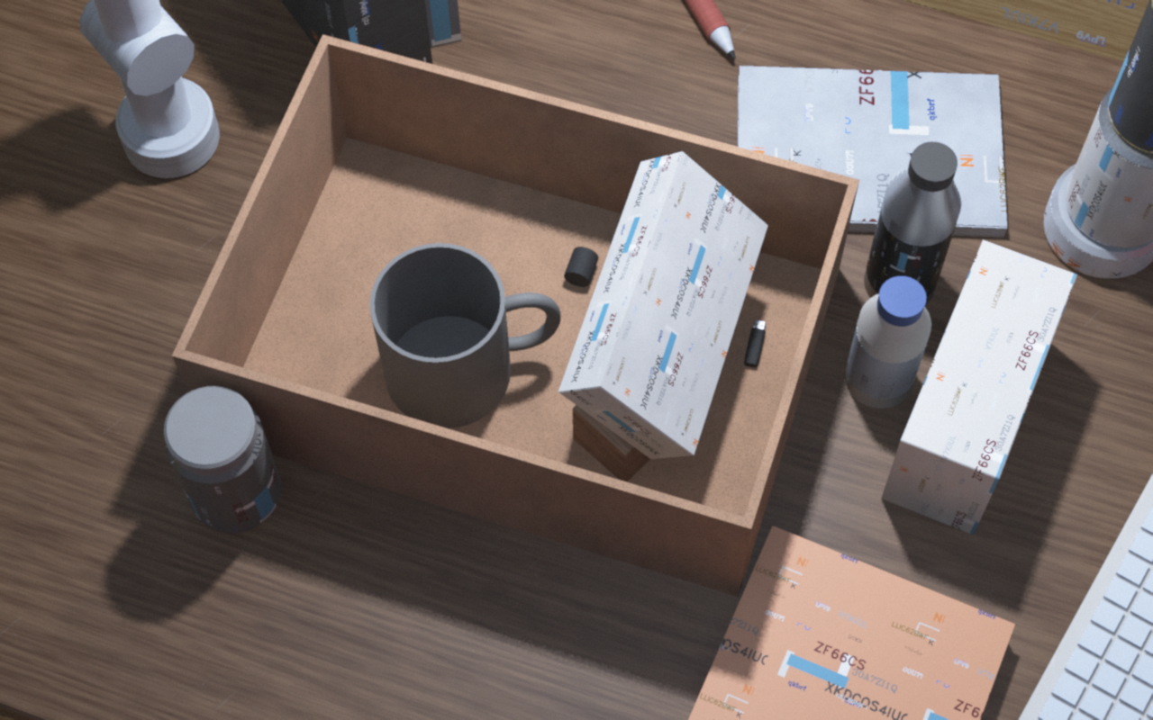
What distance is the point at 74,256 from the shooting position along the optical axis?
4.666 ft

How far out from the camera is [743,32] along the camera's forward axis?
1506 millimetres

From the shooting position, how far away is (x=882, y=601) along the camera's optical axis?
127.6 centimetres

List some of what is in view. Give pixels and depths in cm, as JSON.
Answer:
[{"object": "cap", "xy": [581, 266], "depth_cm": 139.0}, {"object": "bottle", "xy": [916, 220], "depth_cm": 129.1}]

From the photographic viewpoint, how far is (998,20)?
2.552 meters

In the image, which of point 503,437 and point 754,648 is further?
point 503,437

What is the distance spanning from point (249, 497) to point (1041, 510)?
525 mm

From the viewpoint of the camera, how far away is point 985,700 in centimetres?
124.6

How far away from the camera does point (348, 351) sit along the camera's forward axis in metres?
1.383

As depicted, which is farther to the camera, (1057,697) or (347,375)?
(347,375)

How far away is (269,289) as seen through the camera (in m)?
1.387

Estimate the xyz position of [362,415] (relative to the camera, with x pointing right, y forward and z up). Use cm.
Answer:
(-13.3, 123.6, -3.5)

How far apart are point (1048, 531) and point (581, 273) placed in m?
0.363

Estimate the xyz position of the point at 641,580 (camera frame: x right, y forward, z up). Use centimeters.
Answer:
(4.3, 130.8, -14.6)

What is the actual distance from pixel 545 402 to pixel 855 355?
214mm

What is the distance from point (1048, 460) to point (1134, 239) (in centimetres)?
16.5

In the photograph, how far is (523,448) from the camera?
4.424 ft
